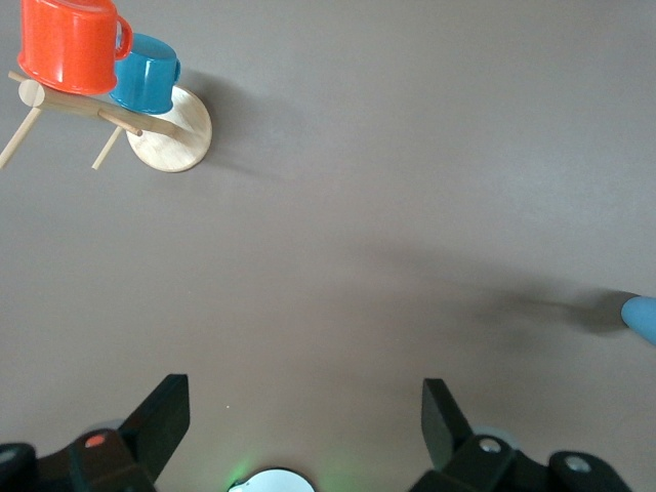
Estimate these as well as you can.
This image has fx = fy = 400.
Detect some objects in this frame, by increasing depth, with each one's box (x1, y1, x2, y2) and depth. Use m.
- red mug: [17, 0, 132, 95]; 0.327 m
- blue mug: [110, 33, 180, 115]; 0.461 m
- wooden mug rack: [0, 72, 212, 172]; 0.605 m
- white round object: [127, 86, 212, 172]; 0.610 m
- white round object: [473, 425, 520, 449]; 0.716 m

